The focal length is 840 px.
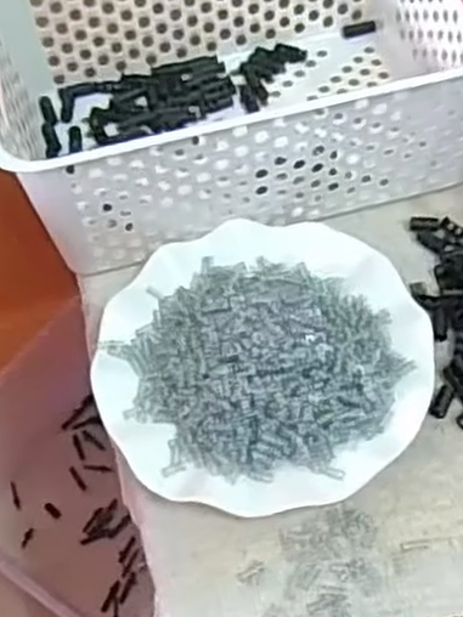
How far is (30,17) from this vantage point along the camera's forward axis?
583mm

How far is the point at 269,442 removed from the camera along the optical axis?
435mm

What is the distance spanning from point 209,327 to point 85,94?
9.77 inches

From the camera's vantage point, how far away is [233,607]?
16.11 inches

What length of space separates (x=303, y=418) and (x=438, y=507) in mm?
85

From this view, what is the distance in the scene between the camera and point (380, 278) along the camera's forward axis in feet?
1.619

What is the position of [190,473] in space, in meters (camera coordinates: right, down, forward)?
(-0.021, 0.085, 0.432)

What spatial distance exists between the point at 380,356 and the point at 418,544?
0.339 feet

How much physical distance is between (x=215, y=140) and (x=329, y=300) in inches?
4.32

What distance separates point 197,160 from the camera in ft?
1.537

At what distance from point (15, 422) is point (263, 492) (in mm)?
597

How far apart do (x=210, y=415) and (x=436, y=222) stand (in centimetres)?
19.7

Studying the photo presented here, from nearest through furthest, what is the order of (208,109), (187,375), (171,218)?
(187,375) < (171,218) < (208,109)

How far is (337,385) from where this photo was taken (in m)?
0.442

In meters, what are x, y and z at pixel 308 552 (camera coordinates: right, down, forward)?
(0.039, 0.124, 0.422)

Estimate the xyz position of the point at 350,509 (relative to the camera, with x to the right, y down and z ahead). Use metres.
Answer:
(0.062, 0.105, 0.431)

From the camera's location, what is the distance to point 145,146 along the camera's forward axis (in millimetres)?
457

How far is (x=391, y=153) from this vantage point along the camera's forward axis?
50.7 centimetres

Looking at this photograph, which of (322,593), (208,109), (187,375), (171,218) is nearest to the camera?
(322,593)

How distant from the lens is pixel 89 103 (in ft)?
2.014

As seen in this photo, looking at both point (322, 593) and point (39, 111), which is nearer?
point (322, 593)

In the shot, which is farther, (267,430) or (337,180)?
(337,180)
